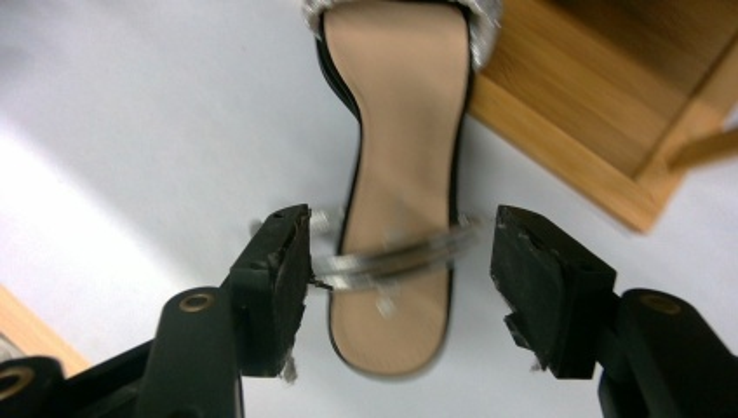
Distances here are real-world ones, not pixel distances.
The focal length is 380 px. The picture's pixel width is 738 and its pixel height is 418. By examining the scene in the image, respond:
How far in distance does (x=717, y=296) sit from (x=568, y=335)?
0.658 ft

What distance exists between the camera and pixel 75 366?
214 mm

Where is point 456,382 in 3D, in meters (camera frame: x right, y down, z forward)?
(0.048, 0.094, 0.204)

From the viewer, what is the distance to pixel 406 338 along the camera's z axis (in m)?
0.157

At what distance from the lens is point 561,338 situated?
7.3cm

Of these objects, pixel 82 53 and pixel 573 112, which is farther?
pixel 82 53

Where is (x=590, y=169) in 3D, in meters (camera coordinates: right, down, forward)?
(0.120, -0.021, 0.204)

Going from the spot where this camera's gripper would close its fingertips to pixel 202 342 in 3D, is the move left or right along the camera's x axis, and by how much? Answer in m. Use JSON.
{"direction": "left", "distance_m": 0.034}

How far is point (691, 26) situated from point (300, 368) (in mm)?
294

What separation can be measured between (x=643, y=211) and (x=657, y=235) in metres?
0.020

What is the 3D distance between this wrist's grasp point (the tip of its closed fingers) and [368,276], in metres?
0.049

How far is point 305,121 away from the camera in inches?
8.81

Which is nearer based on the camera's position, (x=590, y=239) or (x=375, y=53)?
(x=375, y=53)

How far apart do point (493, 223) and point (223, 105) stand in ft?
0.569

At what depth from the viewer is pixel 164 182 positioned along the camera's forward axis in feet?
0.735

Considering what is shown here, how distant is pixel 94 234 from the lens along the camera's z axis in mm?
222

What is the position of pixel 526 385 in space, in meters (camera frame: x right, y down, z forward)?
(0.085, 0.095, 0.202)

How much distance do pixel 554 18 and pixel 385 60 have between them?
0.395 feet

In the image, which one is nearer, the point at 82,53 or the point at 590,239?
the point at 590,239

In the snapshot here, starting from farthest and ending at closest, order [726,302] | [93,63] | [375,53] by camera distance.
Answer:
[93,63]
[726,302]
[375,53]

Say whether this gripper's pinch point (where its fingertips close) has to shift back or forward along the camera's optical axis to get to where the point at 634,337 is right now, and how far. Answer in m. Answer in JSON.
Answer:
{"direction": "back", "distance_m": 0.052}

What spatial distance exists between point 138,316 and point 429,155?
186 mm

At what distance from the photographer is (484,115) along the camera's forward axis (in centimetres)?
21.1

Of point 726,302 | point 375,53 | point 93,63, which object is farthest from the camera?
point 93,63

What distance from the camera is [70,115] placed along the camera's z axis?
23.2cm

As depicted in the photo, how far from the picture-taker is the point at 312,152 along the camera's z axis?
0.727 feet

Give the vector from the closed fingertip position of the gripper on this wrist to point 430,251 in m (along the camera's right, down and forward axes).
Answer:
(0.017, 0.011, 0.045)
